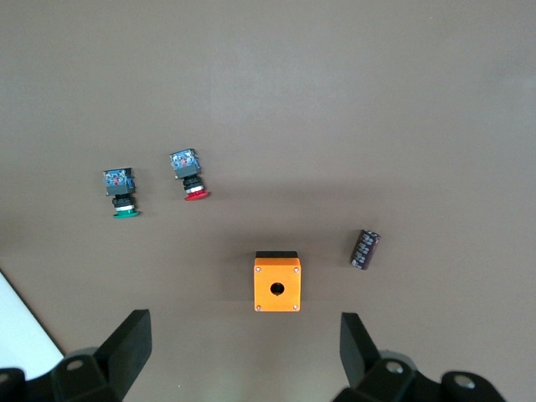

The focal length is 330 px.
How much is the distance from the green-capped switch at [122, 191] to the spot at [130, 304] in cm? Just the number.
21.8
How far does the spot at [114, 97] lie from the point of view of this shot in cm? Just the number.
50.1
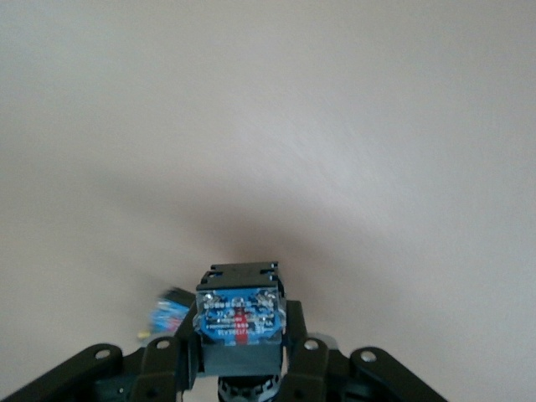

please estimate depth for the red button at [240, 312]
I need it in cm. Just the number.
12.4
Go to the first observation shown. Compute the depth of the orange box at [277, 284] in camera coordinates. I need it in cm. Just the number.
52.6
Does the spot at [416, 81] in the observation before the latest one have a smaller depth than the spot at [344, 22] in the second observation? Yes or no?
no
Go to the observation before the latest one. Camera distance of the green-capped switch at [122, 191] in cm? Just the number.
50.5
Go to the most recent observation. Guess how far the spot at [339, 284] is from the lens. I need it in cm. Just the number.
25.3
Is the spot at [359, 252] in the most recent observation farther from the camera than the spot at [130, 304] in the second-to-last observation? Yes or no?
no
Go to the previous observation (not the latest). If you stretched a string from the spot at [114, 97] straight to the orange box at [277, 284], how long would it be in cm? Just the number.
39.0
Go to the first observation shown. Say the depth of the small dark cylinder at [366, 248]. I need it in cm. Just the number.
53.0
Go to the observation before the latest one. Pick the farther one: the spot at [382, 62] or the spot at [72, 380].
spot at [382, 62]
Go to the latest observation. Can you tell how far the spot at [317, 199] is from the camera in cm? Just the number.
25.0
